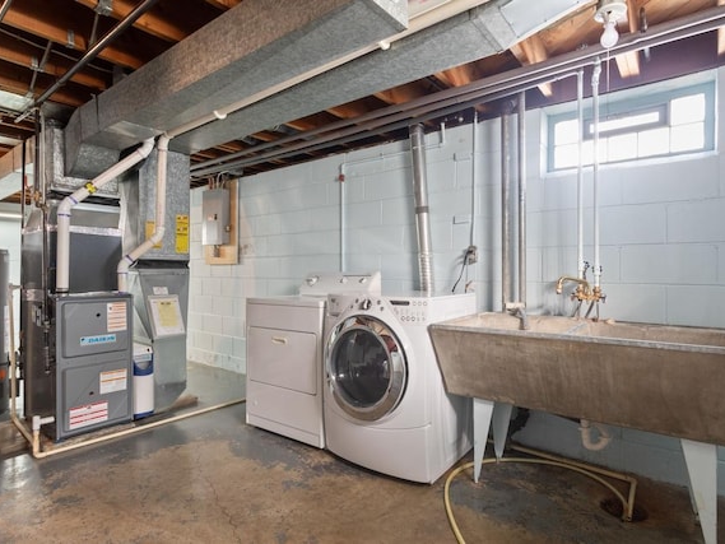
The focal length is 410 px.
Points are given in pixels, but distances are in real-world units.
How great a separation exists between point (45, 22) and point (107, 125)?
23.8 inches

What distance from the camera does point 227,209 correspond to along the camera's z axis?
14.7 feet

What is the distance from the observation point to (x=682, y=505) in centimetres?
200

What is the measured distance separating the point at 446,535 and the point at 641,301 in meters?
1.60

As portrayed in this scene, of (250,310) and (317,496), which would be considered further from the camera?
(250,310)

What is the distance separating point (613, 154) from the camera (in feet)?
7.98

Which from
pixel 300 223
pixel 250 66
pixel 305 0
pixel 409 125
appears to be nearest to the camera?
pixel 305 0

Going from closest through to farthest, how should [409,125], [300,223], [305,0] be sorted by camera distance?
1. [305,0]
2. [409,125]
3. [300,223]

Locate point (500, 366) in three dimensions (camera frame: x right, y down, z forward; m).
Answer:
(0.64, 0.44, 1.93)

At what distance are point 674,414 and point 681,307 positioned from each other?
84 cm

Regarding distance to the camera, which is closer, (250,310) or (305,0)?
(305,0)

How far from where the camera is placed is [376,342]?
233 cm

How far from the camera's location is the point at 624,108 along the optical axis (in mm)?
2392

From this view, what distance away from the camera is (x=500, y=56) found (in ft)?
7.92

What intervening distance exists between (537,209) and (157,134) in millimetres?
2531

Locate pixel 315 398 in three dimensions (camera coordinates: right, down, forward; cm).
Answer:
(-30, 79, 260)

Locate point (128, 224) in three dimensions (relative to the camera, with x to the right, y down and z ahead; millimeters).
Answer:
(-1886, -379, 3329)

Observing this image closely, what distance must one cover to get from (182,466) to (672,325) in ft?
9.17

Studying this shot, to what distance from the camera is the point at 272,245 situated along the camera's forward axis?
4.21m

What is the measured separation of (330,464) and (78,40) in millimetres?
2674

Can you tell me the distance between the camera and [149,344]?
3.14m

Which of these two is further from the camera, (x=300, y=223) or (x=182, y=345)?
(x=300, y=223)

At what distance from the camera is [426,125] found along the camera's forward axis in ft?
10.0
